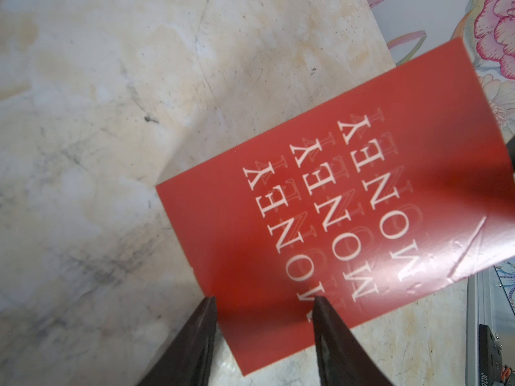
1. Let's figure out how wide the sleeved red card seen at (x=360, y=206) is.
Roughly 9.0 centimeters
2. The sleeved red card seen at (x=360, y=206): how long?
Roughly 14.1 centimeters
